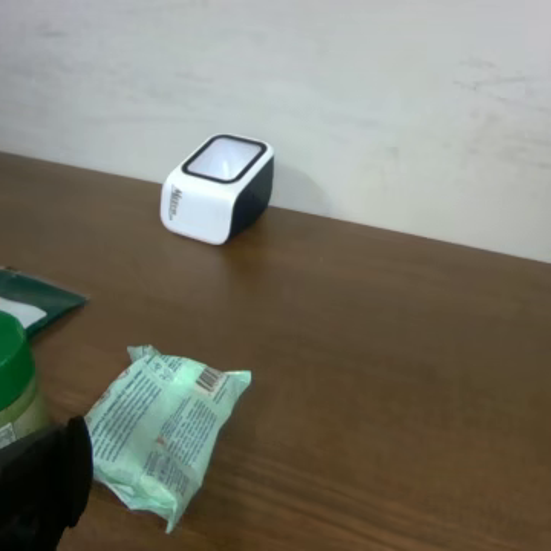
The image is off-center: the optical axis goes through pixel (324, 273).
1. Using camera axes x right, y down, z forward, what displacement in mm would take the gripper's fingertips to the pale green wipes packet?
[-91, 44, 173]
